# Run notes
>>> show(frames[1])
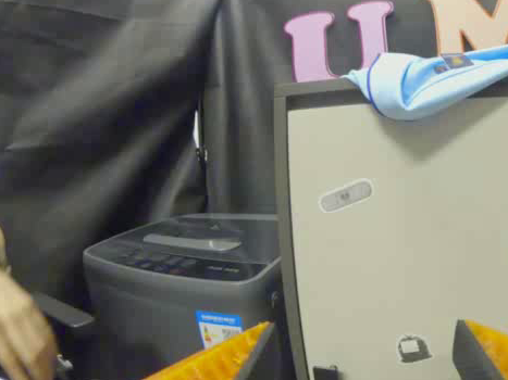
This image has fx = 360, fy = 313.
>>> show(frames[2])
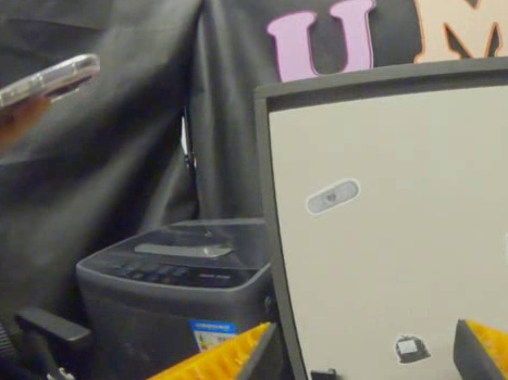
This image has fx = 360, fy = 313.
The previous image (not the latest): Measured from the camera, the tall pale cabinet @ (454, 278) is 29.3 centimeters away.
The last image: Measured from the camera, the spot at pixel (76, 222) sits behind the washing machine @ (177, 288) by 30.8 centimeters.
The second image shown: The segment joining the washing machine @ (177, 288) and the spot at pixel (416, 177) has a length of 32.8 centimeters.
